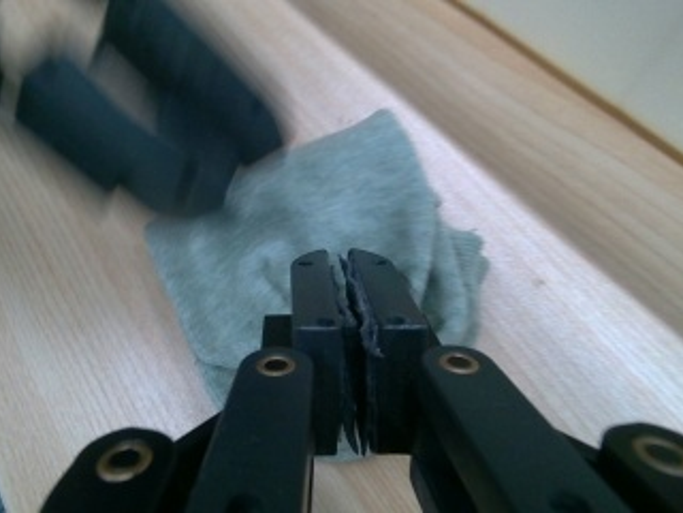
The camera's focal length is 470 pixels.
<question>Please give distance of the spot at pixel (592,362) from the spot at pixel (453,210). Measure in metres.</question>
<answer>0.06 m.</answer>
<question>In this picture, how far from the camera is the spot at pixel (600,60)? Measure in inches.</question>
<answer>6 in.</answer>
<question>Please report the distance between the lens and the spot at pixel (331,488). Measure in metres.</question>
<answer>0.12 m.</answer>
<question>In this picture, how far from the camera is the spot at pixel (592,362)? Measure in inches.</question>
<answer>5 in.</answer>
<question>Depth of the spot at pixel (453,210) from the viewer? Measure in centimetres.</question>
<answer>15 cm.</answer>
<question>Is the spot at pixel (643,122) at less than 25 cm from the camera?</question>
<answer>Yes.</answer>
